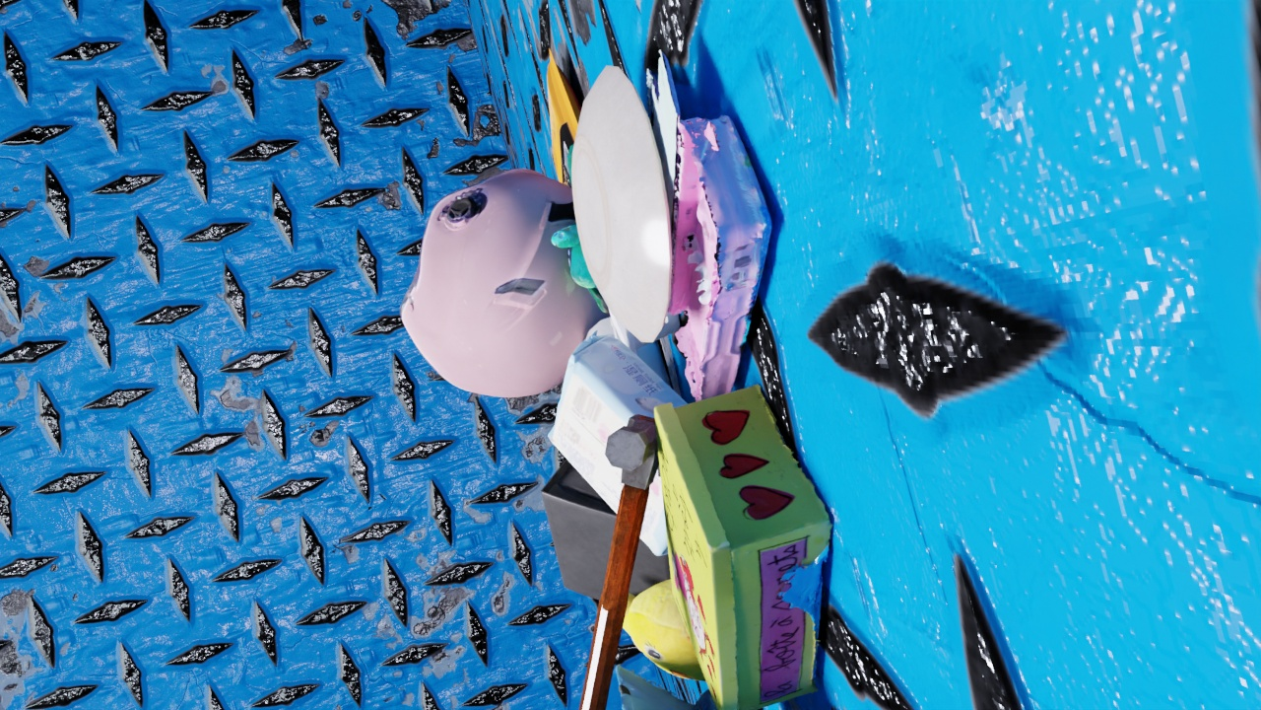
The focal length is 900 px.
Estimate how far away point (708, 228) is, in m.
0.555
